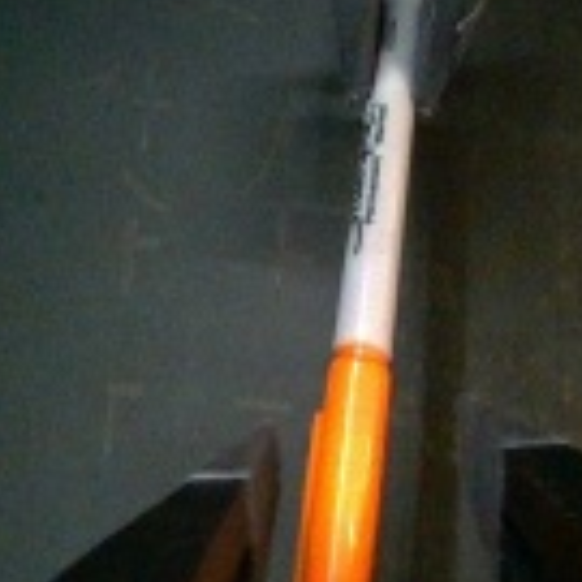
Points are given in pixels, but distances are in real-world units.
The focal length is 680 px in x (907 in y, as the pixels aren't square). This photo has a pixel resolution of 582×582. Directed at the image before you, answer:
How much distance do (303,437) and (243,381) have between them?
0.068 ft

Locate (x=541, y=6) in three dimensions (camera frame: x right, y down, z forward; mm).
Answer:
(78, -67, 208)

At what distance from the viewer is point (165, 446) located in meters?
0.188

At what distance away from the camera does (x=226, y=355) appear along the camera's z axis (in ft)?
0.627

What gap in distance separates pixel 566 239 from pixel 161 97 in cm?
12.5

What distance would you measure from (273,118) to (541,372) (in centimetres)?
9.6

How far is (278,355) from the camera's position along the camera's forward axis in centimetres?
18.9

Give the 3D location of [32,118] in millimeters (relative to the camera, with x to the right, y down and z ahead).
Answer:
(-79, -39, 216)

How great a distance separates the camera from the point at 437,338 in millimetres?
189

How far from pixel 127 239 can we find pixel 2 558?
74 mm

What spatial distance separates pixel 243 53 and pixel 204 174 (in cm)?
3.2

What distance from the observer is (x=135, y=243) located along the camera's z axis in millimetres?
202

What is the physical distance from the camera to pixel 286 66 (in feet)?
0.685

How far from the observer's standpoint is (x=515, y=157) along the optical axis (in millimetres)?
198

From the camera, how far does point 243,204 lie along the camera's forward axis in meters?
0.200

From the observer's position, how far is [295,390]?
18.7 cm

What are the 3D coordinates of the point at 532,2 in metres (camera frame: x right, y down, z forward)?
(0.076, -0.068, 0.209)

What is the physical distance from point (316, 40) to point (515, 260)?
0.078 metres
